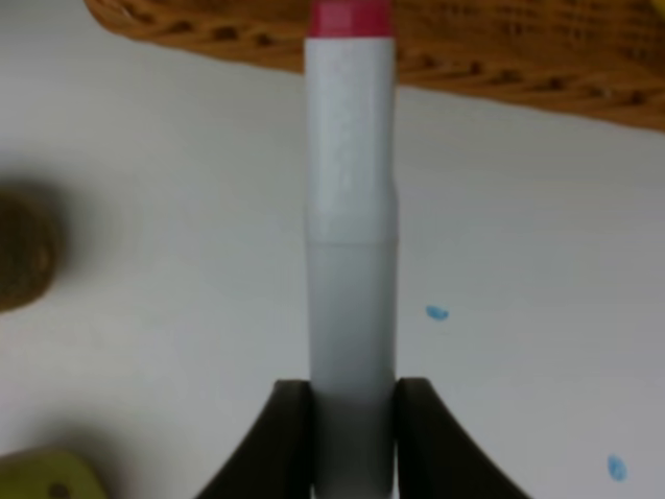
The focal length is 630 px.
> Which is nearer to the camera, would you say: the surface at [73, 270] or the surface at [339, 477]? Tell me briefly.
Should be the surface at [339, 477].
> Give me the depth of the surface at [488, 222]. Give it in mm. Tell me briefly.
Somewhere near 281 mm.
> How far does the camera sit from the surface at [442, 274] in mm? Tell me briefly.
284 mm or so.
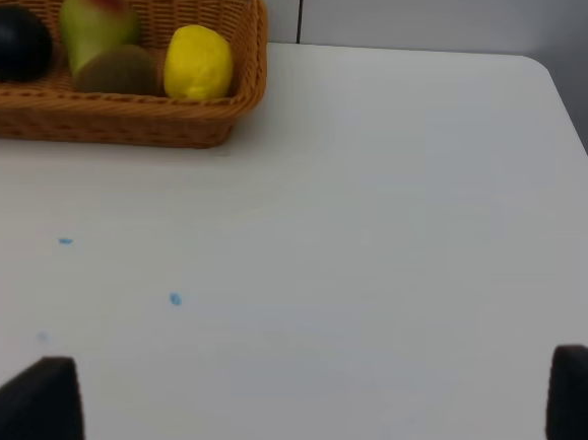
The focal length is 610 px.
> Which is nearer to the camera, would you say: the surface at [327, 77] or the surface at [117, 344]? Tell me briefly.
Should be the surface at [117, 344].
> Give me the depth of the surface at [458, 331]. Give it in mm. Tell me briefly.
Somewhere near 440 mm.
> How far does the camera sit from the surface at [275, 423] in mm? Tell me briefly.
384 mm or so.
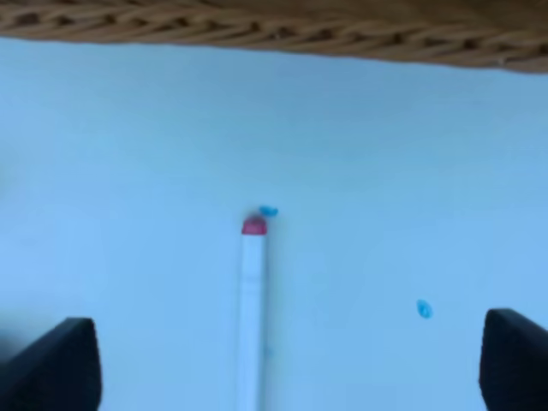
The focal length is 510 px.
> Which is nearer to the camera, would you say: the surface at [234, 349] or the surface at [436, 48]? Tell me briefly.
Should be the surface at [436, 48].
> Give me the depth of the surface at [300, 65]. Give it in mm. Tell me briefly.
Somewhere near 250 mm.
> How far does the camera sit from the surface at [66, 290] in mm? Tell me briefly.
277 mm or so.
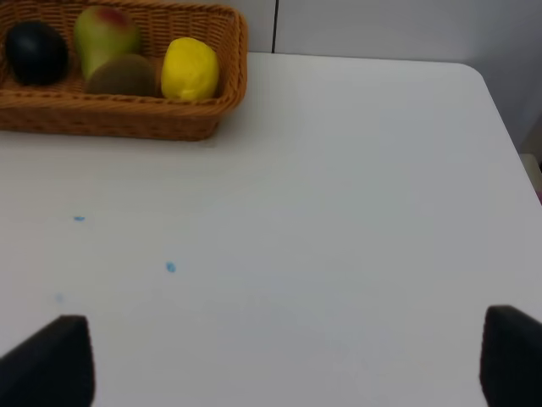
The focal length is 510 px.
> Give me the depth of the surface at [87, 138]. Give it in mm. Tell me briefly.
Somewhere near 540 mm.
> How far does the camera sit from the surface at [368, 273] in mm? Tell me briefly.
452 mm or so.
